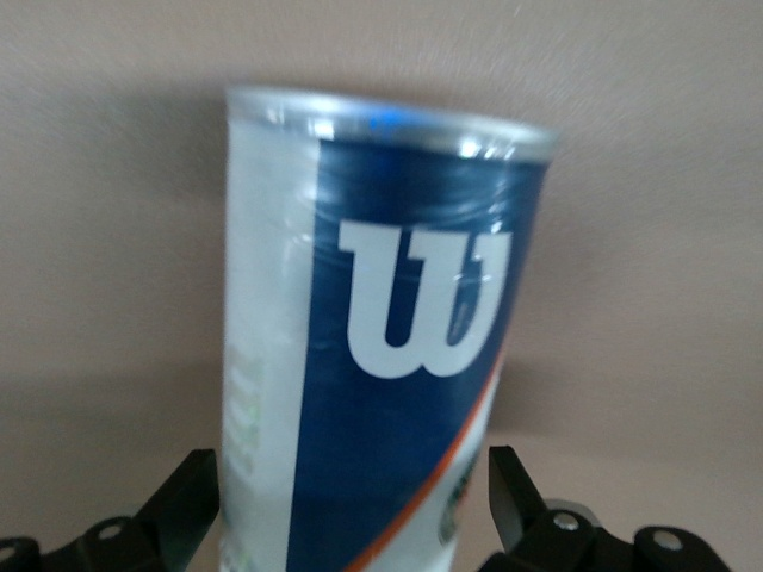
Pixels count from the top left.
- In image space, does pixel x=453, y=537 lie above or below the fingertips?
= Below
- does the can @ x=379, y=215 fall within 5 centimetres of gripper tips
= No
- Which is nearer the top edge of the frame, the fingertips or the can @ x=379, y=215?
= The can @ x=379, y=215
